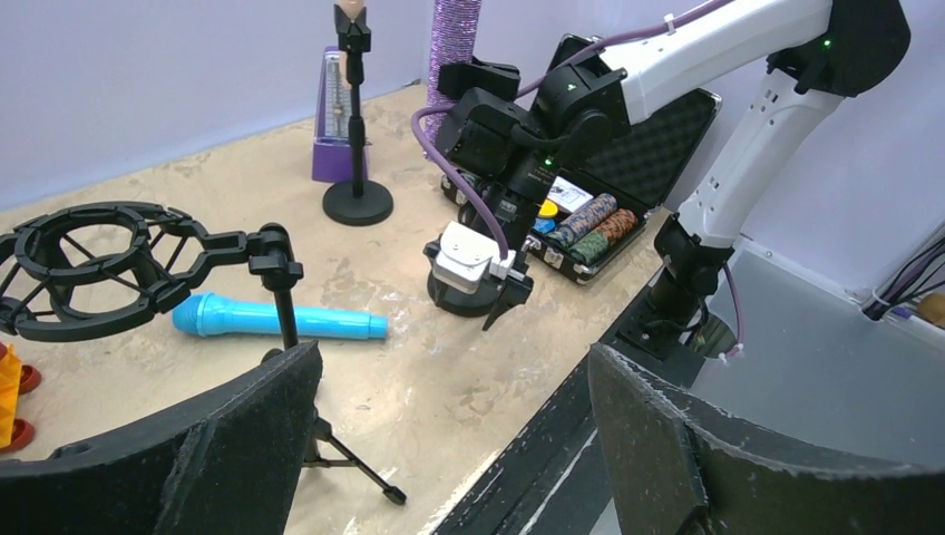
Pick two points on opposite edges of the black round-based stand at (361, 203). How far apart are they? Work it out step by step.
Actual size ~ 10.5 cm
Edges: (323, 203), (392, 203)
Size in pixels = 392 - 323 = 69 px
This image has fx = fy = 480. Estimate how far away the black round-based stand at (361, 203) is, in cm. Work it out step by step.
Distance = focal length * actual size / size in pixels = 480 * 10.5 / 69 = 73.0 cm
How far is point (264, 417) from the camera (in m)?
0.105
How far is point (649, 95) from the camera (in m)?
0.412
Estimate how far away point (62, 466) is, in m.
0.058
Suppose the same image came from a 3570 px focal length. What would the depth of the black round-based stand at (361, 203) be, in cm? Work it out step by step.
Distance = focal length * actual size / size in pixels = 3570 * 10.5 / 69 = 543.3 cm
